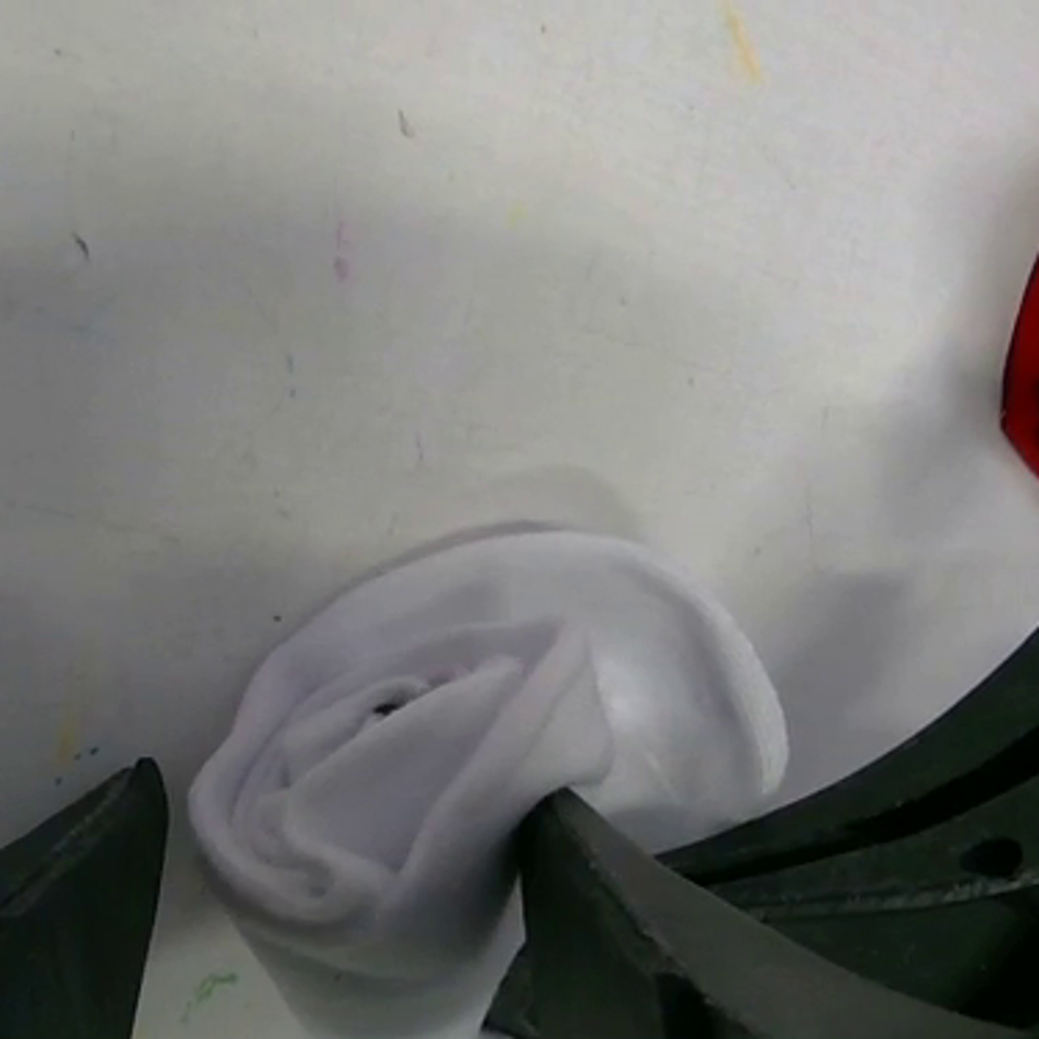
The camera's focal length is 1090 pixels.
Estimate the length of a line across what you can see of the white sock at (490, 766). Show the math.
Real size ≈ 9.2 cm
Edges: (307, 1034), (641, 547)
Size in the image = √((641 − 307)² + (1034 − 547)²) = 591 px
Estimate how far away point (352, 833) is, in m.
0.137
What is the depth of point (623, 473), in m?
0.191
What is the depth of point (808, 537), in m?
0.231
